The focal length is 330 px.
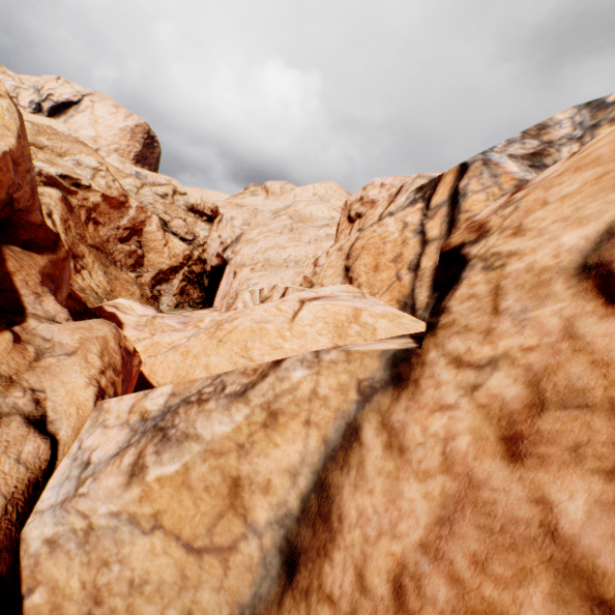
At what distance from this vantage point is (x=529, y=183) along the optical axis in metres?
5.67

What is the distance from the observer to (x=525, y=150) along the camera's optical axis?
11.9 metres

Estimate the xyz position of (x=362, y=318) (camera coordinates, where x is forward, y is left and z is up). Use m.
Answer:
(11.22, -1.89, -0.38)

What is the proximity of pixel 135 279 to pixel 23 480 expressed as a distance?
22.4 m

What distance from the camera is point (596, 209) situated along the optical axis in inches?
131

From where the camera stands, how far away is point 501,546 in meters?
2.18

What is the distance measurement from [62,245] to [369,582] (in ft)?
39.8

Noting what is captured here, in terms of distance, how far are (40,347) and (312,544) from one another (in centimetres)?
711

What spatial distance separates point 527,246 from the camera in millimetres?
3882

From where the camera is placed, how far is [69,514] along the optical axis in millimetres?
4977

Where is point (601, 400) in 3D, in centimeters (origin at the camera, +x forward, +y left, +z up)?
(223, -202, -64)

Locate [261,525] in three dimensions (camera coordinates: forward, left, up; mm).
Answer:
(4371, 613, -2915)

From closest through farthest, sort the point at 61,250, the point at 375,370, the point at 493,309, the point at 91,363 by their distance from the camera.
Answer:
the point at 493,309 → the point at 375,370 → the point at 91,363 → the point at 61,250

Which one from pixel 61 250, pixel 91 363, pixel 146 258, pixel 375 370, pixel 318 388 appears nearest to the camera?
pixel 375 370

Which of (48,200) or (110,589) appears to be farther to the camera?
(48,200)

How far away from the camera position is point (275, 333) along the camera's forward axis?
11.5 meters

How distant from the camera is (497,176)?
1052 centimetres

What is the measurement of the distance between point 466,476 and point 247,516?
10.3ft

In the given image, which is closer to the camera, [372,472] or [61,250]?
[372,472]

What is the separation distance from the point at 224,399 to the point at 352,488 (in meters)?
2.41

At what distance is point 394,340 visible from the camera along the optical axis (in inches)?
224

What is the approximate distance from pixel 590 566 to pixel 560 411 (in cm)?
98

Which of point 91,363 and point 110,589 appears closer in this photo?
point 110,589
